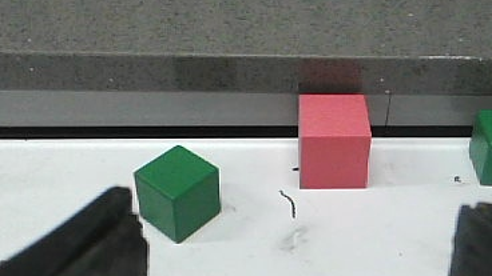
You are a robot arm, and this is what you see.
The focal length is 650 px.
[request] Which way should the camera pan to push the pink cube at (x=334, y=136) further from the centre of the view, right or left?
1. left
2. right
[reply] 1
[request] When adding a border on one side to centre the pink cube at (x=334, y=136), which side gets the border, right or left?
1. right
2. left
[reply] 1
